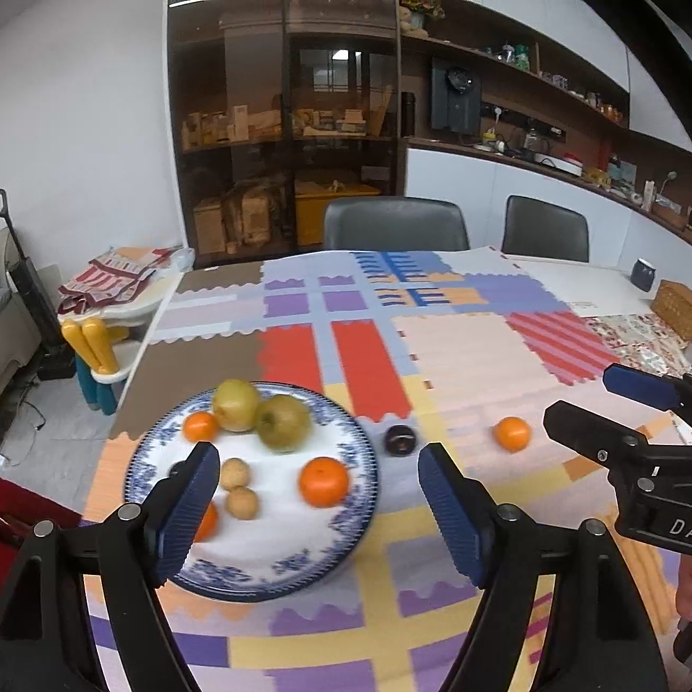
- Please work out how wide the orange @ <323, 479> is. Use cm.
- About 3.7 cm
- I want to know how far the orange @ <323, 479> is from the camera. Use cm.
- About 22.7 cm
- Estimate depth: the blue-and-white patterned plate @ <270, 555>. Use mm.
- About 206 mm
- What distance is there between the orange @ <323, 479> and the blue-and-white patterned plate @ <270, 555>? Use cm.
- About 7.1 cm
